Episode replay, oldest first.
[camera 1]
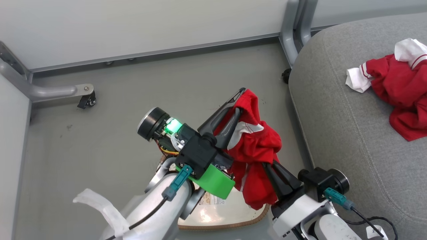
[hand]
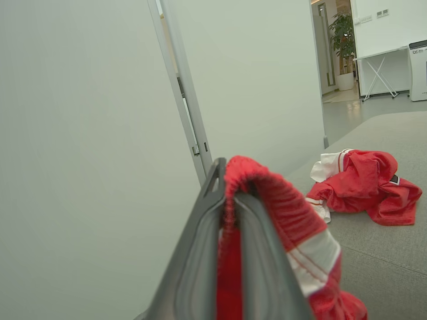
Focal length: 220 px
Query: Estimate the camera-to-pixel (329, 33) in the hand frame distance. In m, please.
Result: 4.12 m.
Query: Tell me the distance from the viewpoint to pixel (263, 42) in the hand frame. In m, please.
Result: 0.95 m.
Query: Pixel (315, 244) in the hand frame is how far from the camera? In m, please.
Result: 0.08 m.
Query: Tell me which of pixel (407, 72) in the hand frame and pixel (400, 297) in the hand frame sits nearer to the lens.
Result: Pixel (400, 297) in the hand frame.
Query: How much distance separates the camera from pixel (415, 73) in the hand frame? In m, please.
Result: 2.55 m.
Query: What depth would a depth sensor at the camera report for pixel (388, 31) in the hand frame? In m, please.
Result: 2.75 m.
